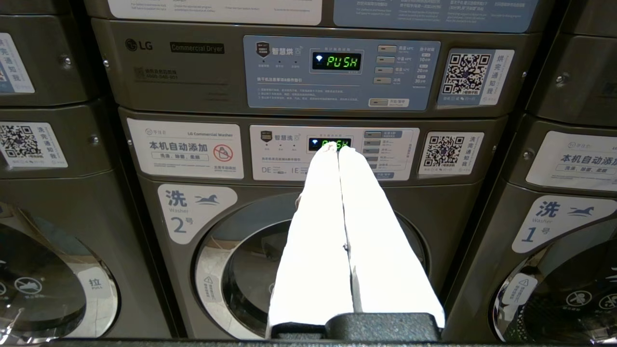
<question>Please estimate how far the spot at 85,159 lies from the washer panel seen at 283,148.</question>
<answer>~35.5 cm</answer>
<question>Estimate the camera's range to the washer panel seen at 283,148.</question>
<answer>~52.1 cm</answer>
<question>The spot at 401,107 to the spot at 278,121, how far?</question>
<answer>~19.3 cm</answer>
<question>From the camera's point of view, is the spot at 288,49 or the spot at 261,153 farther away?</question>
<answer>the spot at 261,153</answer>
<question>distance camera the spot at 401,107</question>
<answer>~49.1 cm</answer>
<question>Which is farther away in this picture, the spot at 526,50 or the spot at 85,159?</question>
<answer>the spot at 85,159</answer>
